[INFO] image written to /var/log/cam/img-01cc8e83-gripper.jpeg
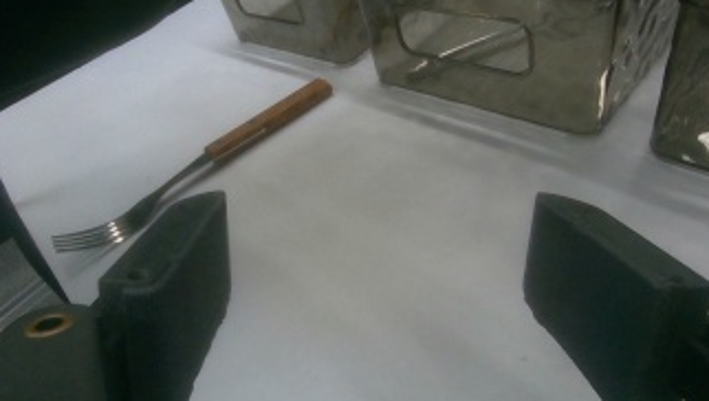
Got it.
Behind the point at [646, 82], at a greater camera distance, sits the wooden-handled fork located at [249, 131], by 4.5 cm.
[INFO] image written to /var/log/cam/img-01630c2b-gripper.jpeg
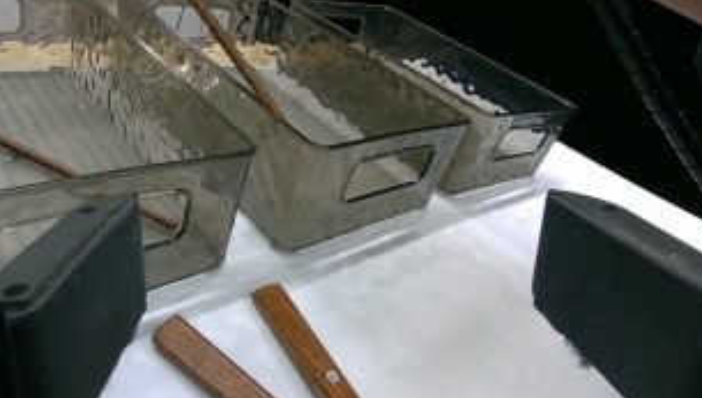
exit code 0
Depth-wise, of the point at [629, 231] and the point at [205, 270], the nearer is the point at [629, 231].
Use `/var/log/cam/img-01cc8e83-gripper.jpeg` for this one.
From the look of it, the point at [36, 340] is 5.9 cm from the camera.
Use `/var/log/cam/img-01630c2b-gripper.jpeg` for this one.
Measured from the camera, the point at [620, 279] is 8.5 cm away.
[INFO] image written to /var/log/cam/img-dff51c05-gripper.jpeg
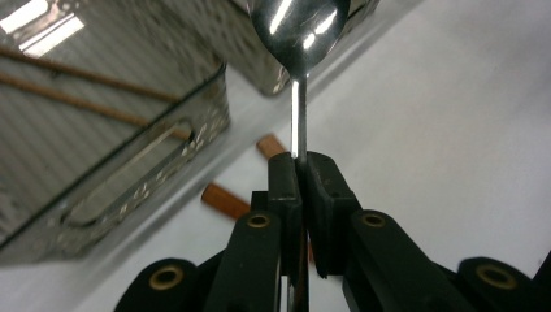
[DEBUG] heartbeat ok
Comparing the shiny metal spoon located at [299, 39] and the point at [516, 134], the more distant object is the point at [516, 134].
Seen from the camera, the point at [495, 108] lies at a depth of 24.9 cm.
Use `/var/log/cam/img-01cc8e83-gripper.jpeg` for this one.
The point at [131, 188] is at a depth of 31.9 cm.
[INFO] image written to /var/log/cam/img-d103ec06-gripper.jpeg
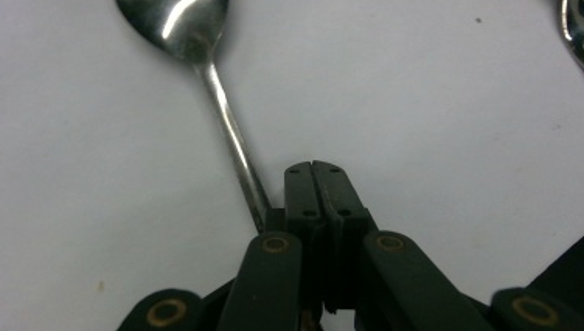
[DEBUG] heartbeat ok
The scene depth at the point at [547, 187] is 11.8 cm.
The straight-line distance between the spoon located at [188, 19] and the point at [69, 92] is 4.5 cm.
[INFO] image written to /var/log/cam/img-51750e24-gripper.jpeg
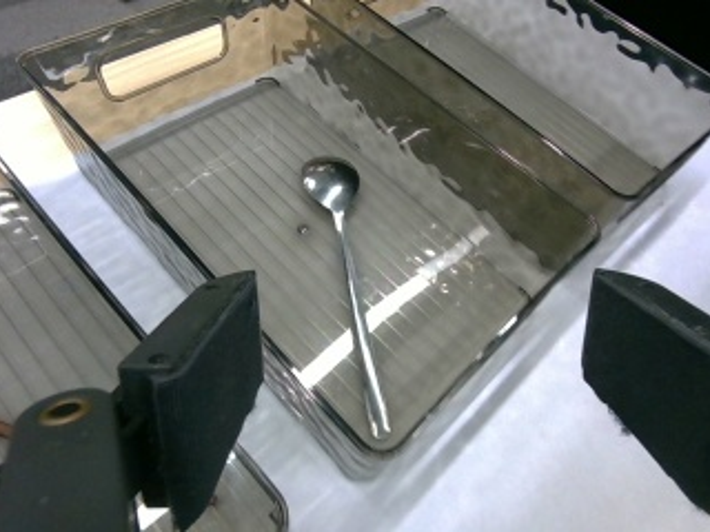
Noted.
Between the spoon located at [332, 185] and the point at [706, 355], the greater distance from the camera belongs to the spoon located at [332, 185].
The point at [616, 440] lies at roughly 24.6 cm from the camera.
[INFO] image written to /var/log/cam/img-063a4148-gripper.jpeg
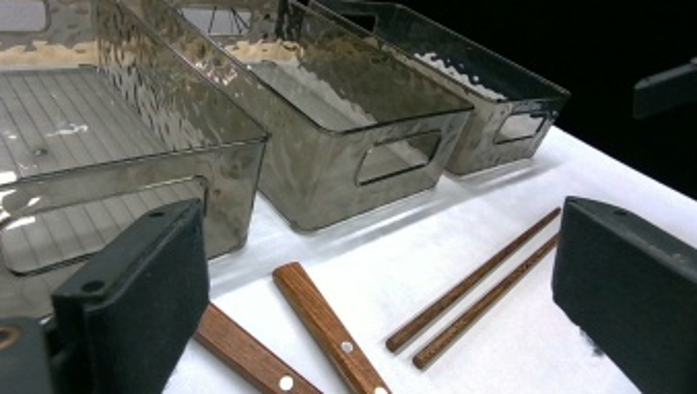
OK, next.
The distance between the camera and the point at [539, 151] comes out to 51.3 cm.
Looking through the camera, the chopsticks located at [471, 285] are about 28.6 cm away.
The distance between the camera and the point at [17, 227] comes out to 23.0 cm.
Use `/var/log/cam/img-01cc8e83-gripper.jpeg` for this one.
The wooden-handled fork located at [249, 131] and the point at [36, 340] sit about 26.4 cm from each other.
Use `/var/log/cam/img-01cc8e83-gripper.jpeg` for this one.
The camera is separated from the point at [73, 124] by 40.3 cm.
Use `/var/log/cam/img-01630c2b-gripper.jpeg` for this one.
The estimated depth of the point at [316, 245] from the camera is 31.5 cm.
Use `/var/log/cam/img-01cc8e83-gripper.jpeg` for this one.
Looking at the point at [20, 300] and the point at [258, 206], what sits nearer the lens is the point at [258, 206].
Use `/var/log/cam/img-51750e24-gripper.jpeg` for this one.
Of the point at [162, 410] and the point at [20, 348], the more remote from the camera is the point at [20, 348].
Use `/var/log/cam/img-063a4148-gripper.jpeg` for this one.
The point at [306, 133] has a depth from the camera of 25.3 cm.
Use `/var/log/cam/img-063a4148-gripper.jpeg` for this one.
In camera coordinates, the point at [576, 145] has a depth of 56.4 cm.
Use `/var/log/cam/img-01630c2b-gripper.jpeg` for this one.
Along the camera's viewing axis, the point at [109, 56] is 33.1 cm out.
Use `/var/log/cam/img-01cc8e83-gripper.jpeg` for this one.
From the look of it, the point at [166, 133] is 35.8 cm from the camera.
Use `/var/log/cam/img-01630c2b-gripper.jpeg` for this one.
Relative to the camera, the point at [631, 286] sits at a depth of 8.3 cm.
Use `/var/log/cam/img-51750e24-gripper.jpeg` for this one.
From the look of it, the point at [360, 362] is 25.6 cm from the camera.
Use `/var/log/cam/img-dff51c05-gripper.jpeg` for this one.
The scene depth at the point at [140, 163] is 15.6 cm.
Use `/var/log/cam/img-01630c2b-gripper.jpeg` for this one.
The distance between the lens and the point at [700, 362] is 7.3 cm.
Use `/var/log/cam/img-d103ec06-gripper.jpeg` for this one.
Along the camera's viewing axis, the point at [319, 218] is 7.5 cm out.
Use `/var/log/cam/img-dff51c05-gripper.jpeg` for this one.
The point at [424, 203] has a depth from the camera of 21.8 cm.
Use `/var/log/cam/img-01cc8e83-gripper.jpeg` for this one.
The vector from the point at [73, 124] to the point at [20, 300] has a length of 98.2 cm.
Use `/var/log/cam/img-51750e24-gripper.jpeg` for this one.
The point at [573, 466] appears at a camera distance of 23.7 cm.
